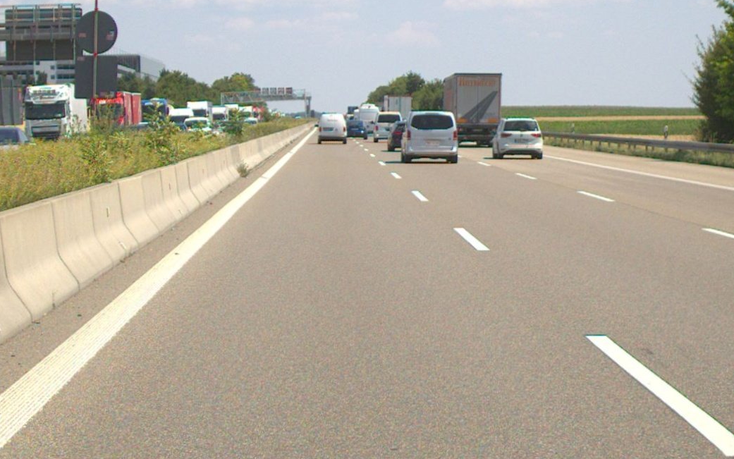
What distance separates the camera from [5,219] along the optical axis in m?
18.3

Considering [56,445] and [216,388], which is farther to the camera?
[216,388]

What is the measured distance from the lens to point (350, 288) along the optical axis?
2224cm

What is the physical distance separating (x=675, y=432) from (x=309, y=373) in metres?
3.37

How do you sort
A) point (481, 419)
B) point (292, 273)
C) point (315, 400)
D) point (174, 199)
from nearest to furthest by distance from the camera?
point (481, 419) < point (315, 400) < point (292, 273) < point (174, 199)

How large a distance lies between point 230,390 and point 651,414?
8.25 feet

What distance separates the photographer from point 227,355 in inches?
629

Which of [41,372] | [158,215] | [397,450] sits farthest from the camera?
[158,215]

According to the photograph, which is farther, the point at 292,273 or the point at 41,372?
the point at 292,273

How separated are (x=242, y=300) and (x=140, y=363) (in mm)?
5159

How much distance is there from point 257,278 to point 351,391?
9873 mm

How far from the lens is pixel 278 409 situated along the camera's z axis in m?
13.0

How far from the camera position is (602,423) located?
41.0 feet

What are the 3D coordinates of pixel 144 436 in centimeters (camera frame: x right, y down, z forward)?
(-109, 100, 1188)

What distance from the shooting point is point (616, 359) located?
52.4 feet

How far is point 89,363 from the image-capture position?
50.4ft

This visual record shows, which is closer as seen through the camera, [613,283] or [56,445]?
[56,445]

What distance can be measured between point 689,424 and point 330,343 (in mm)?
4752

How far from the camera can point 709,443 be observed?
461 inches

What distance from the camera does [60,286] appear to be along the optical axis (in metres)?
19.4

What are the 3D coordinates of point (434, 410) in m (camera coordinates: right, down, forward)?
(0.37, 0.97, 13.05)

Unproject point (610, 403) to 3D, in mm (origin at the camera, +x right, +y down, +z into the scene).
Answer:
(1364, 972, 13608)

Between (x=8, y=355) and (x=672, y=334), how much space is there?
4.93 metres
